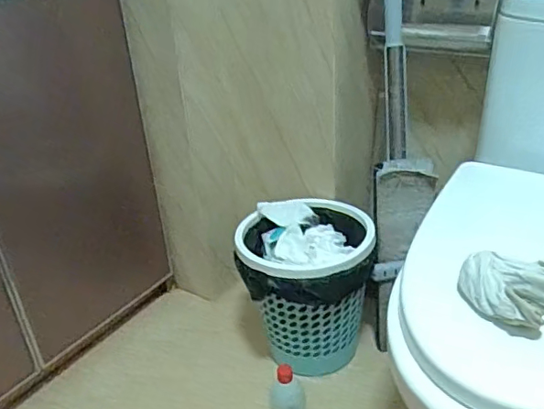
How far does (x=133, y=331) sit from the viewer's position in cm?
122.3

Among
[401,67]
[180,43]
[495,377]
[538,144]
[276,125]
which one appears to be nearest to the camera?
[495,377]

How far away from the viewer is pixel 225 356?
113.2cm

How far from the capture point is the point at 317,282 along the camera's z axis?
95.3cm

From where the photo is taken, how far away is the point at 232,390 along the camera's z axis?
41.56 inches

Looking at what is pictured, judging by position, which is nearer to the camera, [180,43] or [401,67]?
[401,67]

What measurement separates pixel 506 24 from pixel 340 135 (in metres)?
0.356

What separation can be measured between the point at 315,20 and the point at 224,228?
0.493 meters

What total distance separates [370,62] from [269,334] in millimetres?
563

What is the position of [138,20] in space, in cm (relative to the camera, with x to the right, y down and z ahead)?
(-24.9, -34.3, 105.3)

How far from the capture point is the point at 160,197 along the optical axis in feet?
4.024

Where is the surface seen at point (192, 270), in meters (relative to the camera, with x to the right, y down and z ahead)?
(-0.185, 0.156, 1.276)

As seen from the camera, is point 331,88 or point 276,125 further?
point 276,125

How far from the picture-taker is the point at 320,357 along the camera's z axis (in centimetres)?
103.8

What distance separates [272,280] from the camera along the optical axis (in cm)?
95.8

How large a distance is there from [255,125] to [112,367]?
23.32 inches

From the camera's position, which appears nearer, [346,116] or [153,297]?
[346,116]

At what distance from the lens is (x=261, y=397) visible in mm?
1025

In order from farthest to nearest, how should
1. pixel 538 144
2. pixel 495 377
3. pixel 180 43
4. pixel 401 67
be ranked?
1. pixel 180 43
2. pixel 401 67
3. pixel 538 144
4. pixel 495 377

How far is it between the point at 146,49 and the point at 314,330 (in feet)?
2.069

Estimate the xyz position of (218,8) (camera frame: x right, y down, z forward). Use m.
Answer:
(-0.102, -0.374, 1.071)

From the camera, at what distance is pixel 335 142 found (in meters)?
1.083

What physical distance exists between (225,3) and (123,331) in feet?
2.409
